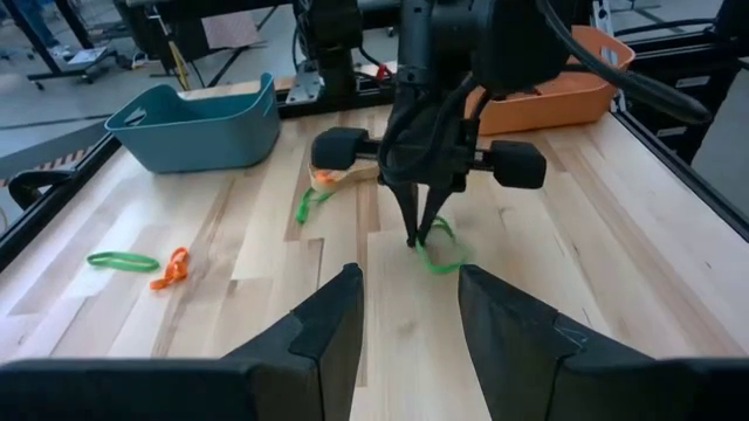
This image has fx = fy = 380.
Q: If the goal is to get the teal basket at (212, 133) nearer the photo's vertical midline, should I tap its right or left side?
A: Left
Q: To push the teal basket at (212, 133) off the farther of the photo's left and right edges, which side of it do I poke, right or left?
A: Left
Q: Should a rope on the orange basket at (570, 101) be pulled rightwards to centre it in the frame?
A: No
